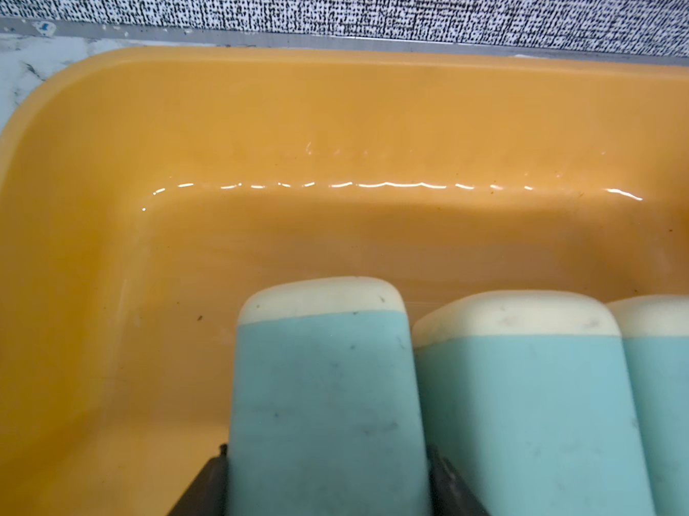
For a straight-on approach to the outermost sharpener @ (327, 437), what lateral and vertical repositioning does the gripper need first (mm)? right: 1 mm; up: 20 mm
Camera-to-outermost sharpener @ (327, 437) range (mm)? 82 mm
